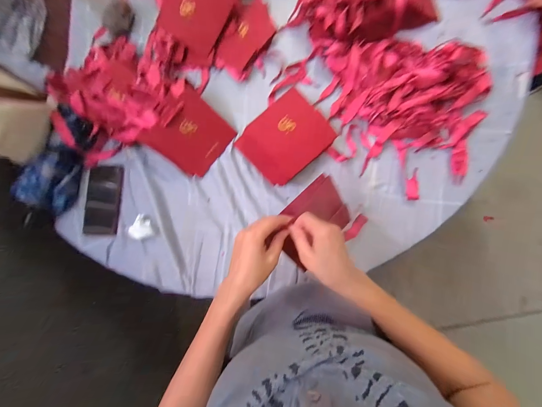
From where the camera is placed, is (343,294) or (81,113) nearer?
(343,294)

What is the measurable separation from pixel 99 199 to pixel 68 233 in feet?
0.321

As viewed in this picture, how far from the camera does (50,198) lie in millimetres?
508

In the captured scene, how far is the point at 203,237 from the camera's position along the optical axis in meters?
0.512

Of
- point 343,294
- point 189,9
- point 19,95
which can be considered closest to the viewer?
point 343,294

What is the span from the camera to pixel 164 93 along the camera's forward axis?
50.7 centimetres

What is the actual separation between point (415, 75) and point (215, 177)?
1.564 ft

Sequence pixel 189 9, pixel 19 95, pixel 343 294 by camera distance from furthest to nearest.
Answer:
pixel 189 9, pixel 19 95, pixel 343 294

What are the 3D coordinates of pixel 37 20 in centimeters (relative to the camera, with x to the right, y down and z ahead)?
(-62.5, -49.0, 61.5)

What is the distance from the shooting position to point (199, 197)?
20.51 inches

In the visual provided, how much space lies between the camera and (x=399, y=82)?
0.479m

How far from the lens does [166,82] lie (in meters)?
0.511

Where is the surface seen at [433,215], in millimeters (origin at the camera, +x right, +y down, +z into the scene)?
(337, 24, 476)

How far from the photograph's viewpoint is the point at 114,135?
1.721 feet

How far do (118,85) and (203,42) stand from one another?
22.0 centimetres

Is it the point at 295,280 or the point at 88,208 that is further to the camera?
the point at 88,208

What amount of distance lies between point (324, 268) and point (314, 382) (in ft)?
0.409

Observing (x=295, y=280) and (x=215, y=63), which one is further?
(x=215, y=63)

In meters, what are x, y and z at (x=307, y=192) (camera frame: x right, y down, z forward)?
(0.057, -0.018, 0.366)

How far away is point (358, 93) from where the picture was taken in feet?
1.702

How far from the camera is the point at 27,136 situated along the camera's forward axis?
496mm

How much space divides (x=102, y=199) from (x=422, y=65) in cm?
80.9

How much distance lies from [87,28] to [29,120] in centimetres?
33.2
